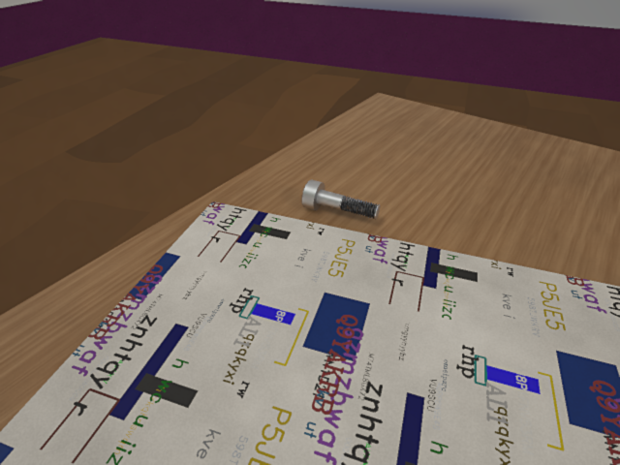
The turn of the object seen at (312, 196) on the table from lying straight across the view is 25 degrees.
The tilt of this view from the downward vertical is 51 degrees.
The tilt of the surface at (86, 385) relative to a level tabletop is 0 degrees.
